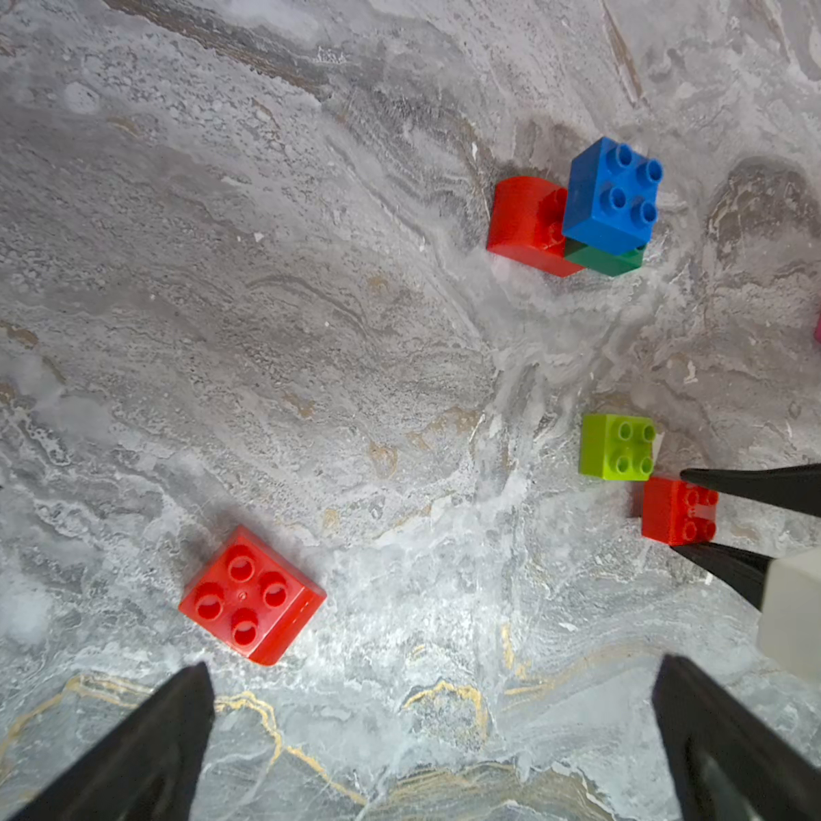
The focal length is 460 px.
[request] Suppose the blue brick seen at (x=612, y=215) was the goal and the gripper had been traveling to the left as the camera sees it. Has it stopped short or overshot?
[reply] Overshot
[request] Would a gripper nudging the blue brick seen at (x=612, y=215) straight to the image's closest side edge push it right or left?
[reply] Right
